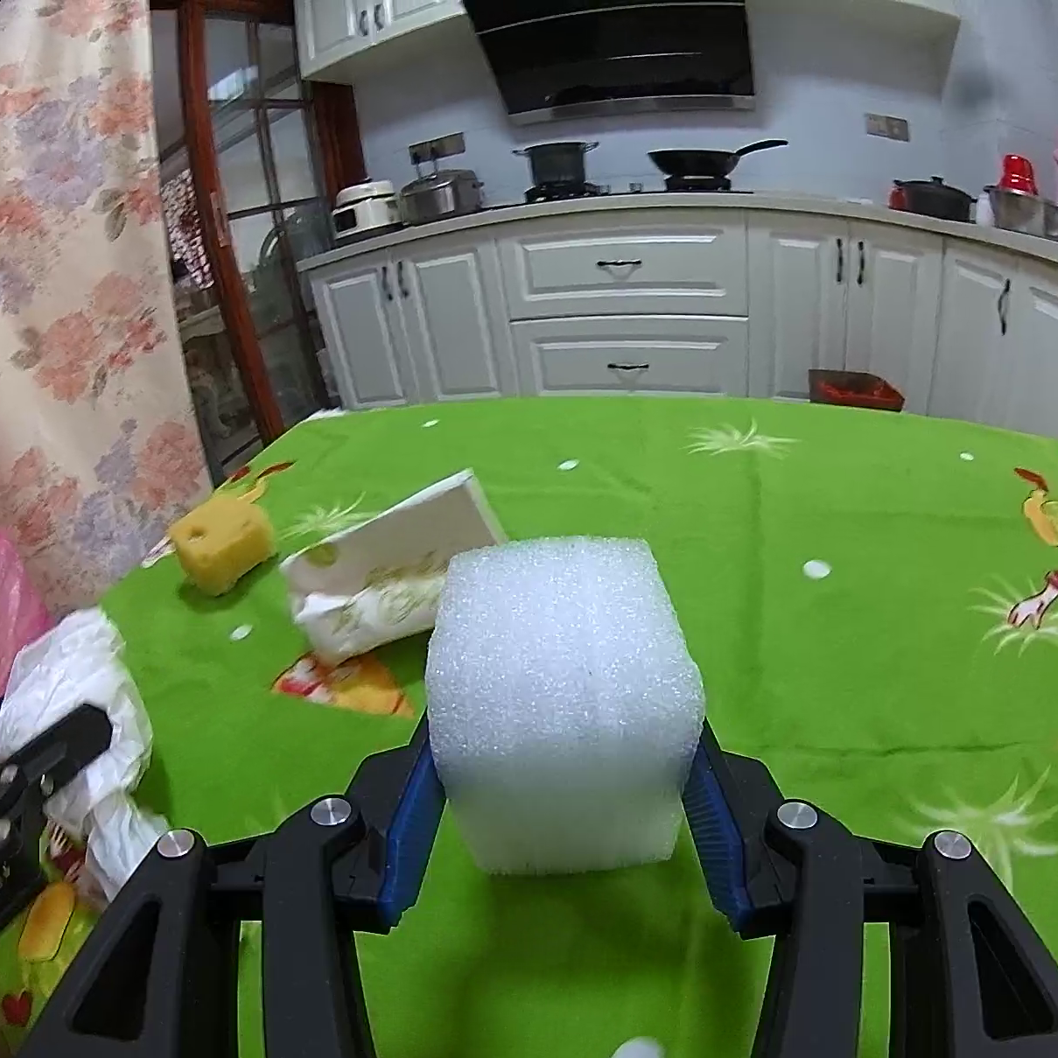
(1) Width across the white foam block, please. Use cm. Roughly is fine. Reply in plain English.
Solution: Around 5 centimetres, I'd say.
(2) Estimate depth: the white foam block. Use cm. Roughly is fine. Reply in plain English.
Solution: It's about 10 centimetres away.
